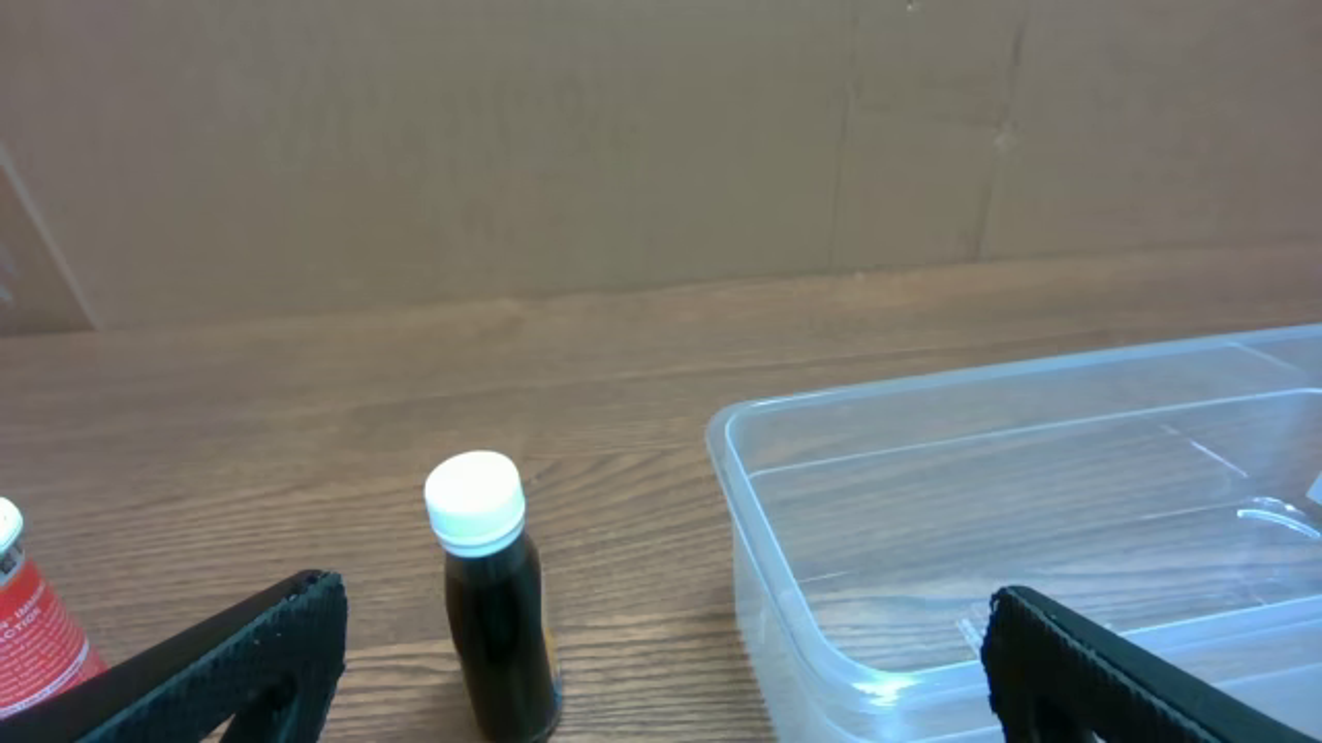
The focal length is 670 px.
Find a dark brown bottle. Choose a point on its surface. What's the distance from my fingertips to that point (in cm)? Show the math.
Where the fingertips would meet: pixel (658, 610), depth ≈ 9.5 cm
Dark brown bottle: pixel (476, 492), depth ≈ 20.8 cm
Forward = object depth − fingertip depth = 20.8 − 9.5 = 11.3 cm
Right of the fingertips ≈ -5.7 cm
Down from the fingertips ≈ 0.3 cm
Distance = √(forward² + right² + down²) = √(11.3² + (-5.7)² + 0.3²) = 12.7 cm
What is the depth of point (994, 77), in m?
0.57
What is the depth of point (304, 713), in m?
0.09
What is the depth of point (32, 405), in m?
0.48
